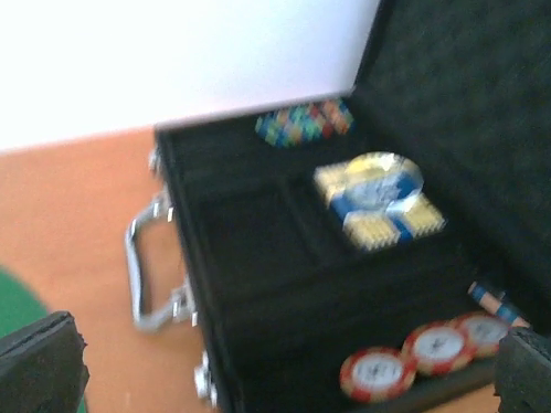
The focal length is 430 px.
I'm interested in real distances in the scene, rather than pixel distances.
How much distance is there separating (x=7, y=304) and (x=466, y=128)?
1.145 feet

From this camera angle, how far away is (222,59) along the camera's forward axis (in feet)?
1.422

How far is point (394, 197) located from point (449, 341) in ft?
0.392

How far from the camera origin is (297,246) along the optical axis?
30.2cm

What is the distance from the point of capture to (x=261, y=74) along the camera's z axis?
45.7cm

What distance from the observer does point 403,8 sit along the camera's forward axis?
0.373 metres

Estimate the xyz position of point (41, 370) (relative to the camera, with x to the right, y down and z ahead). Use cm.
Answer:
(-4.3, 3.0, 8.1)

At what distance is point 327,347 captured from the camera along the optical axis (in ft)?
0.813

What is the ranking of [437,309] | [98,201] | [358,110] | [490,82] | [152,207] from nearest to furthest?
[437,309] → [490,82] → [152,207] → [98,201] → [358,110]

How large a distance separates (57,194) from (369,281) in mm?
279

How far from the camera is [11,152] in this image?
0.435 meters

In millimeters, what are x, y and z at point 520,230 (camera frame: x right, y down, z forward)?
(162, 16, 279)

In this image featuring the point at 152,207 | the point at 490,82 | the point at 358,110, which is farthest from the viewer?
the point at 358,110

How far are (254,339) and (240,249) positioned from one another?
7.0 cm

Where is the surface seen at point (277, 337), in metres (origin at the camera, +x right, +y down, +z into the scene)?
(0.001, 0.073, 0.245)

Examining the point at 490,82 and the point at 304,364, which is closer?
the point at 304,364

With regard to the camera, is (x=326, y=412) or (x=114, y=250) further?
(x=114, y=250)

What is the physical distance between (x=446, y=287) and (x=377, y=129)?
0.565 ft

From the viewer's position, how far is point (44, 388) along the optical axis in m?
0.083

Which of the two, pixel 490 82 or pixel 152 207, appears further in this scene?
pixel 152 207

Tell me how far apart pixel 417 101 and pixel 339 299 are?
0.649 ft

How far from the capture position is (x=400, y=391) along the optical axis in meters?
0.222

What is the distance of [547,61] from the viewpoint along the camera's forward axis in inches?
9.95
